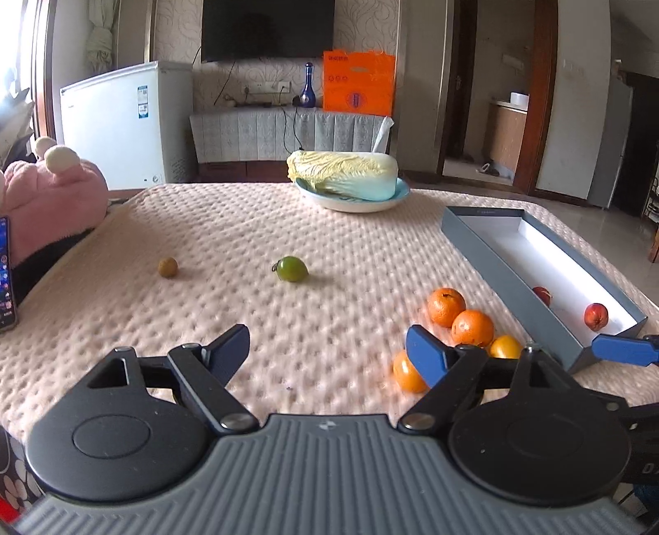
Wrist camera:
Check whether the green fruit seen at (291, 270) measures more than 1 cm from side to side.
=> Yes
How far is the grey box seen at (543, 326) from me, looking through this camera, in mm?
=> 239 mm
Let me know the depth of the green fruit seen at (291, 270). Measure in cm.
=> 31.9 cm
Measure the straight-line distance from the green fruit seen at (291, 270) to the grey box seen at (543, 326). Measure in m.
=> 0.263 m
